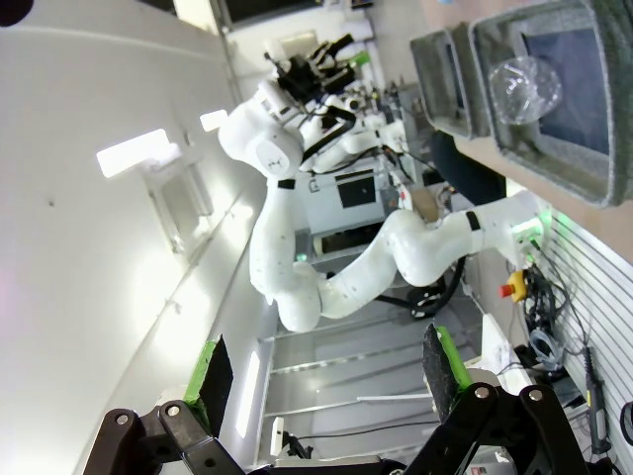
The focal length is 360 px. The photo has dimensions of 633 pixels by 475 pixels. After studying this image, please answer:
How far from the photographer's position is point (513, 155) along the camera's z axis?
0.48 meters

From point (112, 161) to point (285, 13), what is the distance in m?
4.39

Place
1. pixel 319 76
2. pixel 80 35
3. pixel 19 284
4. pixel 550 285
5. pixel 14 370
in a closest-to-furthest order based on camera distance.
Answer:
pixel 319 76, pixel 550 285, pixel 14 370, pixel 19 284, pixel 80 35

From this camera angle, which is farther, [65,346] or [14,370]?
[65,346]

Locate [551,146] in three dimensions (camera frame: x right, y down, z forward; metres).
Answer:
(0.363, -0.150, 0.451)

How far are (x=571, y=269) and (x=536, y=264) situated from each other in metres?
0.12

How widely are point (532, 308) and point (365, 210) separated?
10.416ft

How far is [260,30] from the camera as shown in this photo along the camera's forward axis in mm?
5167

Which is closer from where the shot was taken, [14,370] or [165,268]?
[14,370]

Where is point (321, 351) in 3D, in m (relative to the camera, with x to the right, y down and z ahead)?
(0.100, 1.226, 4.064)

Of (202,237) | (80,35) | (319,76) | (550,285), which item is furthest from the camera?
(202,237)

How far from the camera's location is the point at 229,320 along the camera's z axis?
11.097 feet

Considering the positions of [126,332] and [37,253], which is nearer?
[37,253]

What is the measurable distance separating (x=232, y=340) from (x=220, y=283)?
1.838 feet

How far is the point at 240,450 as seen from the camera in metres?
2.74

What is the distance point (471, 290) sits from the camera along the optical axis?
4.01m

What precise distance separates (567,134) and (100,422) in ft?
7.03

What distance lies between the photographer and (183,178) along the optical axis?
3176 mm

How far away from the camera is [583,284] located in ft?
2.10

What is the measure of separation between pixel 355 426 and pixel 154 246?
2484mm

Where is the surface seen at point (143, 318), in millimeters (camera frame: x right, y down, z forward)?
(-1111, 474, 2162)

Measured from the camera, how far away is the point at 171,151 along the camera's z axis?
3.02 metres

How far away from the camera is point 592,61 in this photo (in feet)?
0.95
